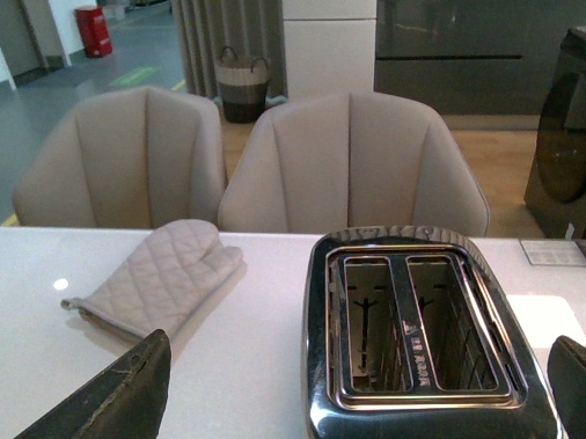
- Please say whether the toaster near x=432, y=423 lies to the right of the robot's hand. Return a boolean.
- True
- From the end effector's own viewpoint, up or down to point at the toaster near x=432, y=423?
- Go down to aim at the toaster near x=432, y=423.
- How far away along the pointing direction is the toaster near x=432, y=423 from the gripper fingertips? Answer in inches.
- 4 inches.
